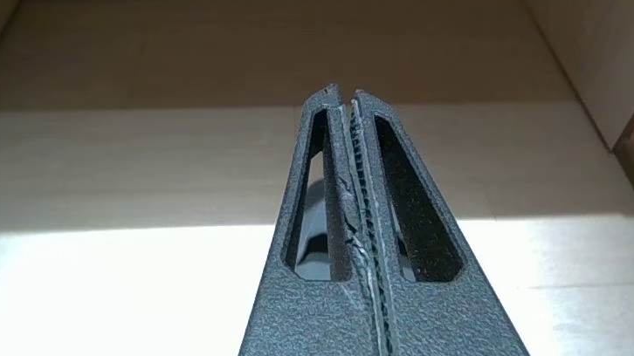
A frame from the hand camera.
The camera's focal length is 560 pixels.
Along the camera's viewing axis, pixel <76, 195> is 90.4 cm out.
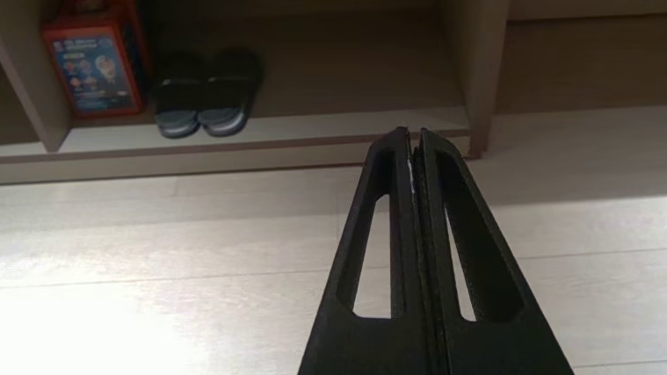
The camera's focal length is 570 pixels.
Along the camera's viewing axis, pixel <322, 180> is 109.8 cm out.
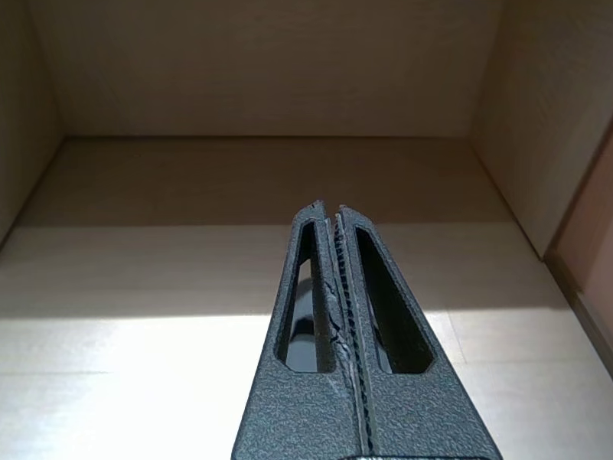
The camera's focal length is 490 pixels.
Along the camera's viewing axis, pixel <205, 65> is 128.4 cm out.
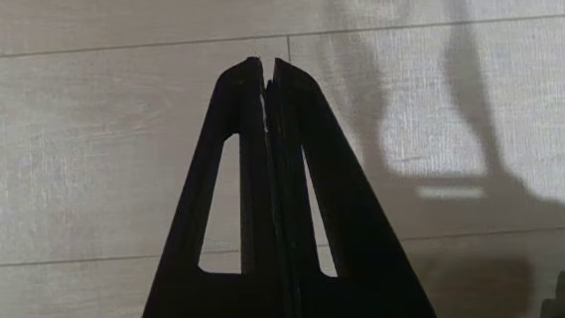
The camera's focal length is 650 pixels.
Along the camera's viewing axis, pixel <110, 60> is 59.5 cm out.
